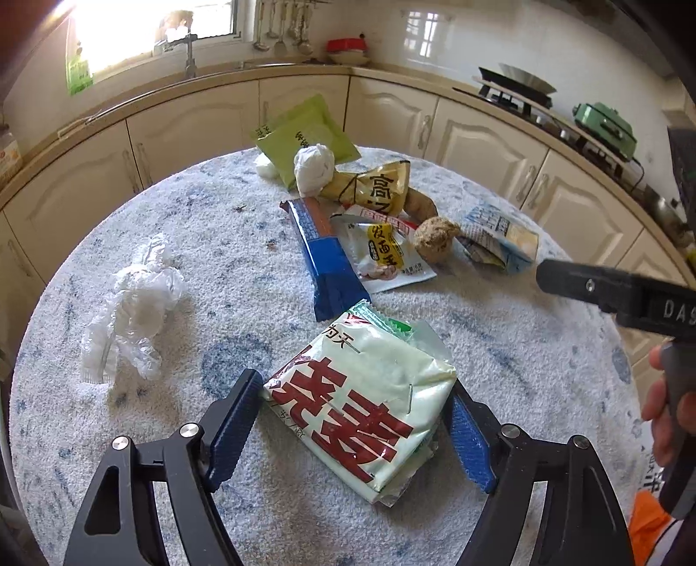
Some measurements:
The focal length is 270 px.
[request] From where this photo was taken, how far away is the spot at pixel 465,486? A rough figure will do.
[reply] 11 cm
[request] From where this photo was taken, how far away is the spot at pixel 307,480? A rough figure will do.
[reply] 11 cm
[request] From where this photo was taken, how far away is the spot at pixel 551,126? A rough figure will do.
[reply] 59 cm
